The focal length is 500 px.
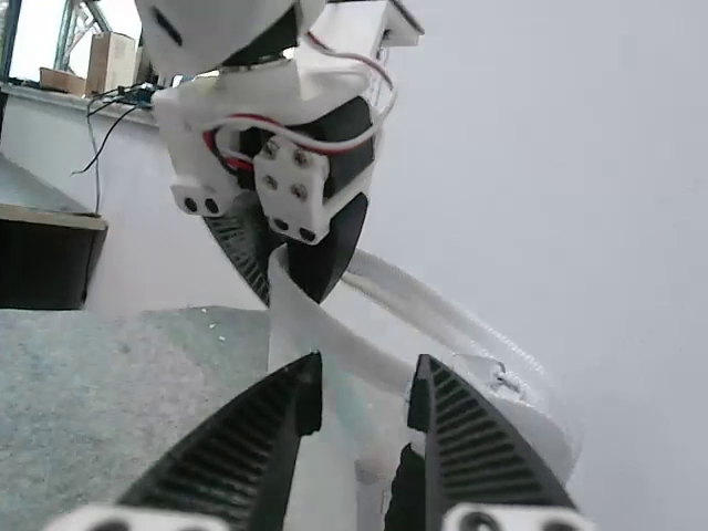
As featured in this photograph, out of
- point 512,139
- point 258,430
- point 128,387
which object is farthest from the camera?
point 512,139

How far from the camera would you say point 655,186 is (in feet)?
1.432

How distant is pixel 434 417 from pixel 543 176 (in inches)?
17.74

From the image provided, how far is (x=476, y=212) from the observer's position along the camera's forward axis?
0.545 m

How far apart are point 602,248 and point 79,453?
436 mm

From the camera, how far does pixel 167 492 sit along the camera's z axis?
8.0 cm

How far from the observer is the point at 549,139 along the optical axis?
1.653 ft

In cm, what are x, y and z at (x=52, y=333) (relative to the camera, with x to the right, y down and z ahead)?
(-26.9, 5.9, 43.4)

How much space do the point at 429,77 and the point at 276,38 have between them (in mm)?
478

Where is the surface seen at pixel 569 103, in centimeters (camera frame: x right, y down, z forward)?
(20.3, -16.0, 49.4)

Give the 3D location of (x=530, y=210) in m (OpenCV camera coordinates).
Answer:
(0.169, -0.056, 0.505)

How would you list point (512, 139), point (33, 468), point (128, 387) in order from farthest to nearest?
point (512, 139) > point (128, 387) > point (33, 468)

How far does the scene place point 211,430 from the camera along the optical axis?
9.6 cm

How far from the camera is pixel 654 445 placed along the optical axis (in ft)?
1.328

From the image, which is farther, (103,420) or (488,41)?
(488,41)

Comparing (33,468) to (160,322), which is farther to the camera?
(160,322)

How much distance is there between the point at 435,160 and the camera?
591mm

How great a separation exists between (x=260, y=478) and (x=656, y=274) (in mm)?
426

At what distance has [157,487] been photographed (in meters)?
0.081

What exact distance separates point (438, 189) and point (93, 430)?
0.416 meters

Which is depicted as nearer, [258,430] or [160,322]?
[258,430]

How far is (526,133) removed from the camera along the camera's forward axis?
1.708 feet

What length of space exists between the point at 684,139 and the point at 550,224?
0.422 ft
